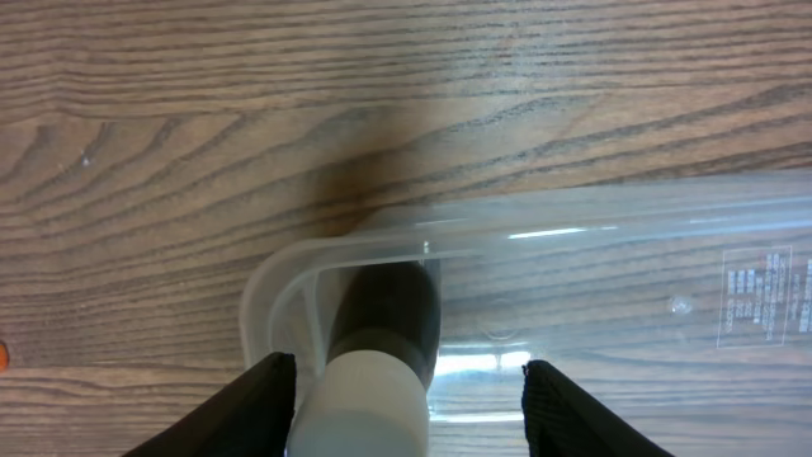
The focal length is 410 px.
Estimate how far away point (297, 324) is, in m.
0.201
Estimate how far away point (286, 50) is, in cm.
17.5
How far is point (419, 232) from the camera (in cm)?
19.0
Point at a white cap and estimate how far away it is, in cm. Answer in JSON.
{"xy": [362, 418], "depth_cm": 8.1}
